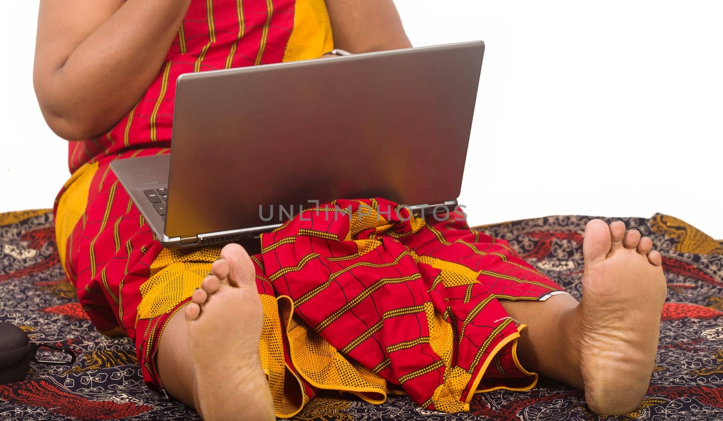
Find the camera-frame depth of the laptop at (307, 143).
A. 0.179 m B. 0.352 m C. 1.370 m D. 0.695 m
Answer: C
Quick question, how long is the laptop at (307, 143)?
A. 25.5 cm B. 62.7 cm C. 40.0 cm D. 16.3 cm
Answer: C
